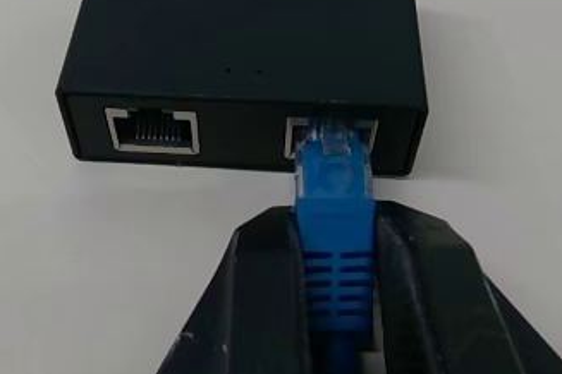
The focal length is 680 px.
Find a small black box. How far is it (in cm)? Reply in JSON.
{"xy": [236, 11], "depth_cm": 11.0}
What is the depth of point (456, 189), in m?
0.116
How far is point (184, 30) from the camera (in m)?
0.108
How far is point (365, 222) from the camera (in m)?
0.088
